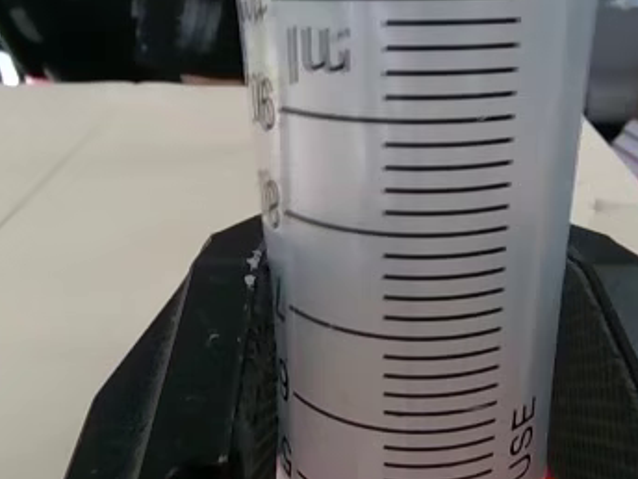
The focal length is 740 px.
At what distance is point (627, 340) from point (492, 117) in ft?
0.078

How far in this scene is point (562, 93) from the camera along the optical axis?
0.215ft

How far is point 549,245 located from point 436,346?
0.049 feet

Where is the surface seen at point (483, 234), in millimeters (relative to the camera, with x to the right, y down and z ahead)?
(15, 0, 68)

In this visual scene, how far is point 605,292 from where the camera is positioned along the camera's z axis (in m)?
0.072

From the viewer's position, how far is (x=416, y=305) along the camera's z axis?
0.070 meters

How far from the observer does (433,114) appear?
0.063 m

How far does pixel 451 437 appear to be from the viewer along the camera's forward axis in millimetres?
77

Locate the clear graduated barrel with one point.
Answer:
(403, 13)

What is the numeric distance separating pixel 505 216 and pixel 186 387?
3.3 cm

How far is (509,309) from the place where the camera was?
7.2 centimetres

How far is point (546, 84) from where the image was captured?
64 millimetres

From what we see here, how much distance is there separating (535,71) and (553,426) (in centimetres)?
4.2

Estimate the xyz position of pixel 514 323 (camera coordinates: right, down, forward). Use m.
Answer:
(0.020, 0.008, 0.073)

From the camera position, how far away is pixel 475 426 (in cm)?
7.7
